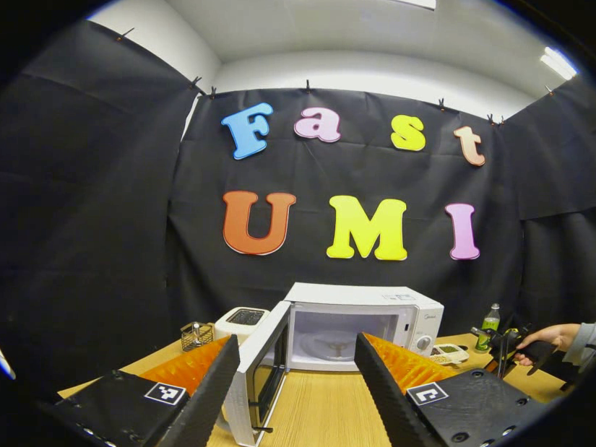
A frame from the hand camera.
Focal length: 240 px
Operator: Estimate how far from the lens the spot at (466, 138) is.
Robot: Around 91.6 centimeters.
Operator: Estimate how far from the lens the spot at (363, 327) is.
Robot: Around 49.6 centimeters.
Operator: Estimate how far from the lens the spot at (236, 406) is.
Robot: Around 19.0 centimeters.
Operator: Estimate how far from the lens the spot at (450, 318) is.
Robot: Around 76.6 centimeters.
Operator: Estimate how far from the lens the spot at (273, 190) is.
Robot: Around 95.2 centimeters.
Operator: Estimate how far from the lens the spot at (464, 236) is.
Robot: Around 82.8 centimeters.
